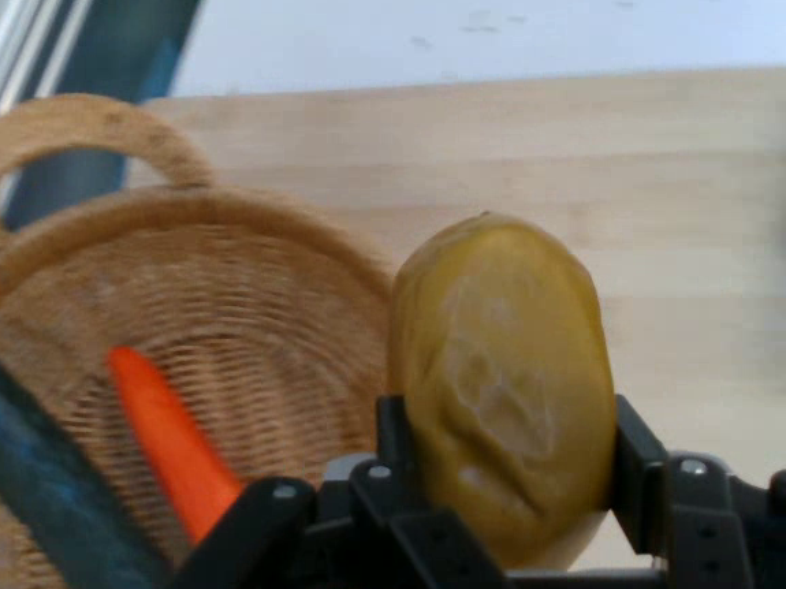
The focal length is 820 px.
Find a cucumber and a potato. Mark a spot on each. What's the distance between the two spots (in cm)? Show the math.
Cucumber: at (28, 469), depth ≈ 32.1 cm
Potato: at (502, 380), depth ≈ 16.0 cm
Gap in the image plane ≈ 16.2 cm
Depth gap = 32.1 - 16.0 = 16.1 cm
Total distance = √(gap in the image plane² + depth gap²) = √(16.2² + 16.1²) = 22.8 cm
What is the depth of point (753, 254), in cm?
38.0
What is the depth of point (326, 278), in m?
0.363
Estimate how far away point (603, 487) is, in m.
0.160
